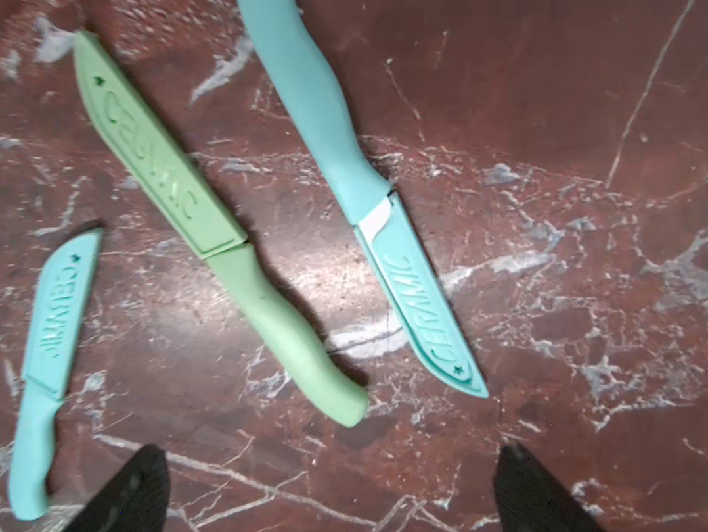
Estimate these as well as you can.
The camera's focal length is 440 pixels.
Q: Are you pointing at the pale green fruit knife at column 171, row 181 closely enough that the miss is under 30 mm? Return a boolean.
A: False
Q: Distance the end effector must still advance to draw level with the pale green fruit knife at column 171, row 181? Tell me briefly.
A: Estimated 89 mm.
